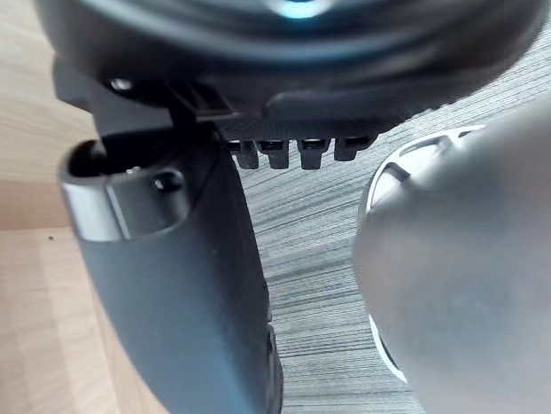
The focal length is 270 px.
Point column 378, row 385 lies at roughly 56.7 cm from the camera.
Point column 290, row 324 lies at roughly 65.1 cm from the camera.
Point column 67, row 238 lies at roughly 79.7 cm from the camera.
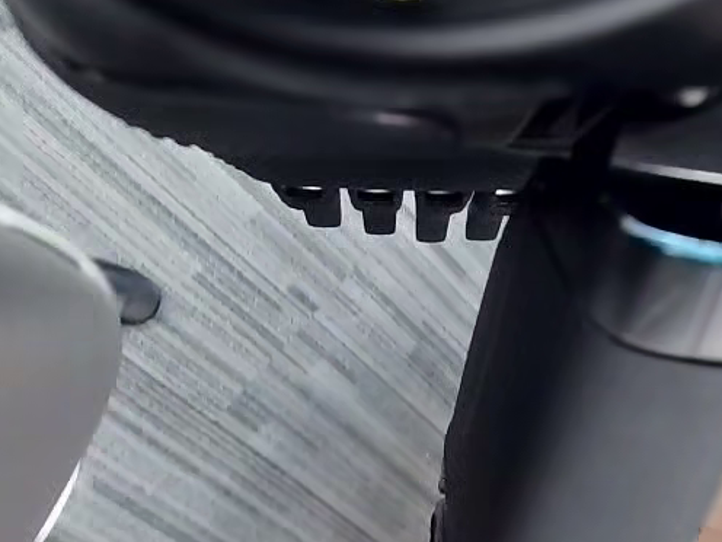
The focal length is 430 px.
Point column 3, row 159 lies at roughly 52.2 cm from the camera.
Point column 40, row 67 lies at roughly 54.3 cm from the camera.
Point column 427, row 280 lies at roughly 68.9 cm from the camera.
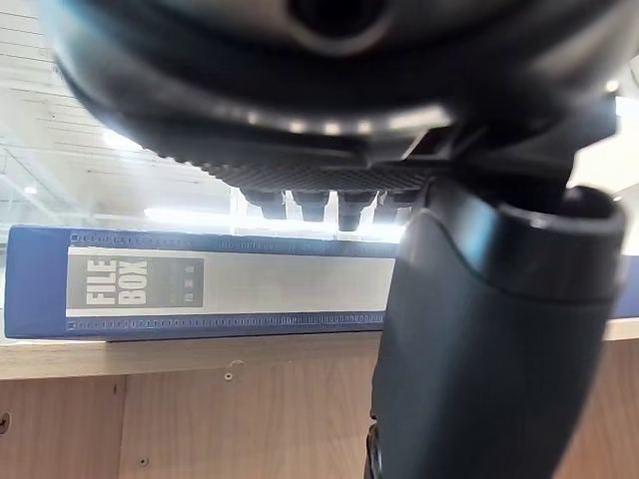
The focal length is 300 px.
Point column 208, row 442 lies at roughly 31.1 cm from the camera.
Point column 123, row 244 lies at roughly 12.3 cm from the camera.
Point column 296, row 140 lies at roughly 5.1 cm from the camera.
